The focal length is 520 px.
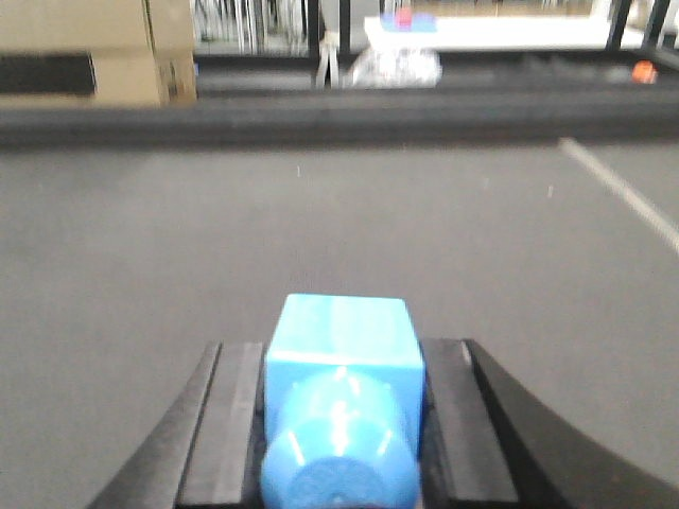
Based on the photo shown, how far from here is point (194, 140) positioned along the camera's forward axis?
3.053 ft

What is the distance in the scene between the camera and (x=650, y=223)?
691 mm

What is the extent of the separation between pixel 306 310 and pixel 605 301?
52.9 cm

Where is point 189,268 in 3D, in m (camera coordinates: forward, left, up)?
(0.616, 0.175, -0.037)

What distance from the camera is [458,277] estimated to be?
1.957 feet

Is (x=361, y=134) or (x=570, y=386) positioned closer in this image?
(x=570, y=386)

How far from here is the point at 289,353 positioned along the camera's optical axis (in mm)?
96

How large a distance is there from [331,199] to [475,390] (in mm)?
675

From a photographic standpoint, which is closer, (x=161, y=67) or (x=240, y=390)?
(x=240, y=390)

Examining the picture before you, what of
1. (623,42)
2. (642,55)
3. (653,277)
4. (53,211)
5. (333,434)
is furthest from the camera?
(623,42)

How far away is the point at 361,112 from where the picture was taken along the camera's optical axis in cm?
90.1

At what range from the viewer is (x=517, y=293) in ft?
1.864

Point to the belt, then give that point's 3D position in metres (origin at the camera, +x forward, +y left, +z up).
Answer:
[318,212], at (0.730, 0.028, 0.035)

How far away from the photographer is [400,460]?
84 millimetres

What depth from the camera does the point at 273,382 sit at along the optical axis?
9.4 cm

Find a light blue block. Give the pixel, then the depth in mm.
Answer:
(341, 325), 107 mm

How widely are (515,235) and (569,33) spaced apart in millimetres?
1678

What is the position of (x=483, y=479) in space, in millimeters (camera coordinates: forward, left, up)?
(75, -20, -34)

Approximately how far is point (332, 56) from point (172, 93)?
0.813 metres
